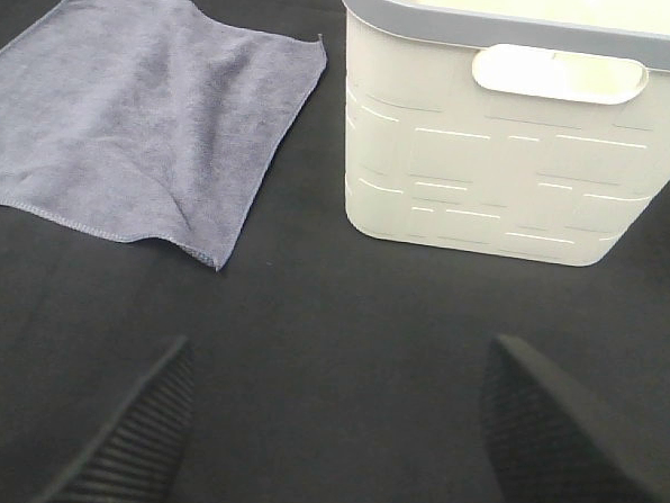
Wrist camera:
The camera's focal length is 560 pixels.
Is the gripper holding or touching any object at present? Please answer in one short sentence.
The gripper is not holding anything; its fingers are open and the space between them is empty.
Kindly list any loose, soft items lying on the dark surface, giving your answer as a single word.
Cloth
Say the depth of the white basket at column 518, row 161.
Looks like 14.2 in.
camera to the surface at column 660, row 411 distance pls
Roughly 14.9 in.
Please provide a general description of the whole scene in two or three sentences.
A greyish cloth and a cream-white basket with a grey rim rest on a dark surface. The cloth lies spread out at the upper left, while the basket stands at the upper right. Two blurred, dark, ridged gripper fingers are visible in the foreground.
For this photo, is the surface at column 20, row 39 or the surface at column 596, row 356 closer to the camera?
The surface at column 596, row 356, it seems.
